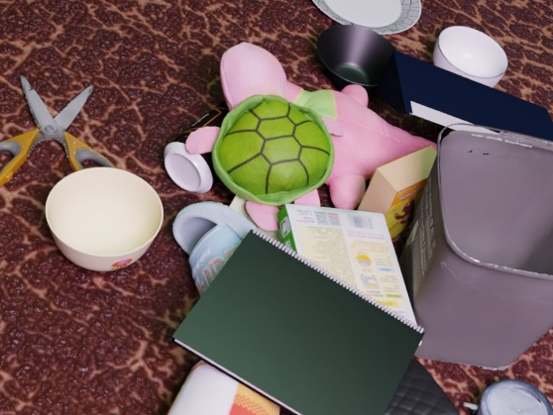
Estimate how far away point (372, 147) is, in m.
1.121
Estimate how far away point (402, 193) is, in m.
1.087
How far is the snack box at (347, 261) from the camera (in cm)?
98.3
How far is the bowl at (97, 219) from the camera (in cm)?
98.2
